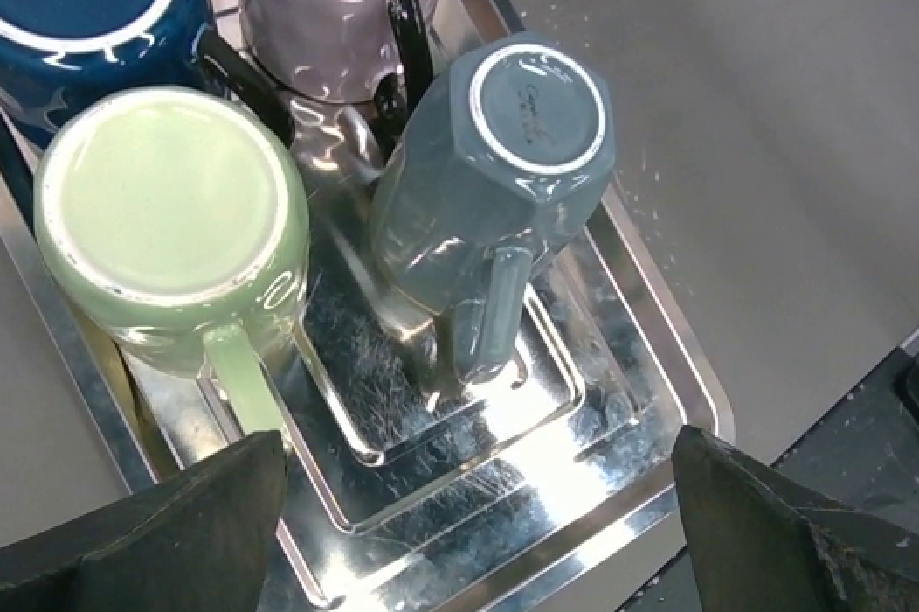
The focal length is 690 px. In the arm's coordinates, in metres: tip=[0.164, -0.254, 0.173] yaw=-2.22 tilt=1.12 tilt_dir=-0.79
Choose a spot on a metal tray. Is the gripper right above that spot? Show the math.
Metal tray: at (446, 507)
Spot straight below the gripper: (381, 485)
Offset right in the picture ≈ 0.029 m
Offset up in the picture ≈ -0.009 m
Picture right, in the arm's axes = (cos(yaw), sin(yaw)) = (cos(-2.22), sin(-2.22)) = (-0.605, -0.797)
Picture up, in the arm's axes = (-sin(yaw), cos(yaw)) = (0.797, -0.605)
Move = offset right · picture right + offset up · picture up = 0.029 · (-0.605, -0.797) + (-0.009) · (0.797, -0.605) = (-0.025, -0.018) m
Target = tip + move = (0.164, -0.254) + (-0.025, -0.018) = (0.139, -0.272) m
Length of the move = √((-0.025)² + (-0.018)²) = 0.031 m
Lined up (within 0.02 m)? 0.031 ≥ 0.02, so no
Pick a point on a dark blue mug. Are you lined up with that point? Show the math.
Dark blue mug: at (65, 25)
Spot straight below the gripper: (381, 485)
Offset right in the picture ≈ -0.117 m
Offset up in the picture ≈ 0.137 m
Picture right, in the arm's axes = (cos(yaw), sin(yaw)) = (cos(-2.22), sin(-2.22)) = (-0.605, -0.797)
Picture up, in the arm's axes = (-sin(yaw), cos(yaw)) = (0.797, -0.605)
Move = offset right · picture right + offset up · picture up = -0.117 · (-0.605, -0.797) + 0.137 · (0.797, -0.605) = (0.180, 0.010) m
Target = tip + move = (0.164, -0.254) + (0.180, 0.010) = (0.344, -0.244) m
Length of the move = √(0.180² + 0.010²) = 0.180 m
Lined up (within 0.02 m)? 0.180 ≥ 0.02, so no
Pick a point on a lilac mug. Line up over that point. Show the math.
Lilac mug: at (336, 9)
Spot straight below the gripper: (381, 485)
Offset right in the picture ≈ -0.032 m
Offset up in the picture ≈ 0.176 m
Picture right, in the arm's axes = (cos(yaw), sin(yaw)) = (cos(-2.22), sin(-2.22)) = (-0.605, -0.797)
Picture up, in the arm's axes = (-sin(yaw), cos(yaw)) = (0.797, -0.605)
Move = offset right · picture right + offset up · picture up = -0.032 · (-0.605, -0.797) + 0.176 · (0.797, -0.605) = (0.160, -0.081) m
Target = tip + move = (0.164, -0.254) + (0.160, -0.081) = (0.324, -0.335) m
Length of the move = √(0.160² + (-0.081)²) = 0.179 m
Lined up before the move (within 0.02 m)? 0.179 ≥ 0.02, so no
